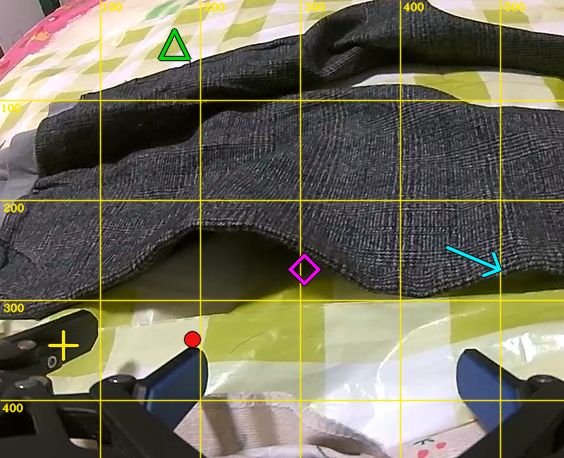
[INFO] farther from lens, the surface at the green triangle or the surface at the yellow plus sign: surface at the green triangle
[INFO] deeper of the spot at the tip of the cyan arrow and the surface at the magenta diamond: surface at the magenta diamond
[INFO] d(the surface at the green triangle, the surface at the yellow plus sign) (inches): 19.9
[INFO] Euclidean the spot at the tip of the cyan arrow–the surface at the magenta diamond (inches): 3.6
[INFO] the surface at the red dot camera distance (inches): 7.6
